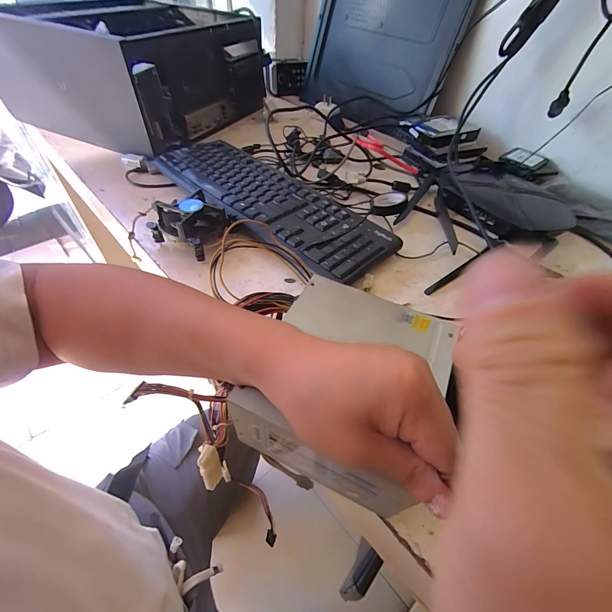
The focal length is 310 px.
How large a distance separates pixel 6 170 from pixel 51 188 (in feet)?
0.50

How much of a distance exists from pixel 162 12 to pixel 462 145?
0.68 m

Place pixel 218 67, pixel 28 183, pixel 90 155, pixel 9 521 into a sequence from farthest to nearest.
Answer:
pixel 28 183
pixel 218 67
pixel 90 155
pixel 9 521

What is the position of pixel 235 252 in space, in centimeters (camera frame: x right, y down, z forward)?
(-9.8, -7.2, 43.6)

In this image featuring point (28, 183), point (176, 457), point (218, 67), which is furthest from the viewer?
point (28, 183)

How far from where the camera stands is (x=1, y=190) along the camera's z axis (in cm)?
129.5

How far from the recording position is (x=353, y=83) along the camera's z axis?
2.519 ft

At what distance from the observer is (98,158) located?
570 millimetres

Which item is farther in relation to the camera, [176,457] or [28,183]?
[28,183]

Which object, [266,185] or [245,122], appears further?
[245,122]

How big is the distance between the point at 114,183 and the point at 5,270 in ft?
1.20

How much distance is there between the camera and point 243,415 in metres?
0.22

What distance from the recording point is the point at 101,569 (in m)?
0.24

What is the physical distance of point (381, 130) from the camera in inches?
28.77

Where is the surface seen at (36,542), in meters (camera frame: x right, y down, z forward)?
(-0.186, 0.164, 0.203)

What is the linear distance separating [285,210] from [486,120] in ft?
1.55

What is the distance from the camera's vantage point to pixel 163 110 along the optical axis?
1.814 ft

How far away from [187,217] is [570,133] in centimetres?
67.2

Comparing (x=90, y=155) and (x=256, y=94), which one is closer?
(x=90, y=155)

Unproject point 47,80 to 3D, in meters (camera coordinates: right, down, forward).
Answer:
(-0.420, -0.364, 0.529)

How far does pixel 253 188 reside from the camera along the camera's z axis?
0.49 meters

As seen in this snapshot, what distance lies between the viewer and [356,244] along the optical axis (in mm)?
418

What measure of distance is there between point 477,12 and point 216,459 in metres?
0.80
